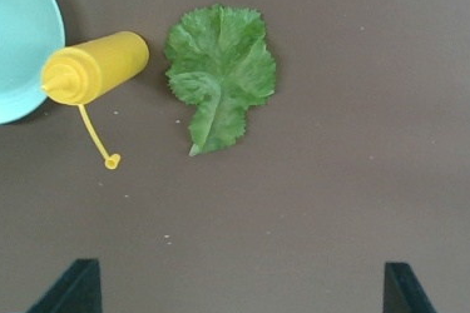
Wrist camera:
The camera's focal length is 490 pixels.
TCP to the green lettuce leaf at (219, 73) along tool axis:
35.8 cm.
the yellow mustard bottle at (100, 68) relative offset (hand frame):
13.2 cm to the left, then 5.6 cm up, then 23.8 cm forward.
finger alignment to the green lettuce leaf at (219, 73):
4.8 cm to the left, then 4.4 cm up.
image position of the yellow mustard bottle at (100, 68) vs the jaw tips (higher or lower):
Higher.
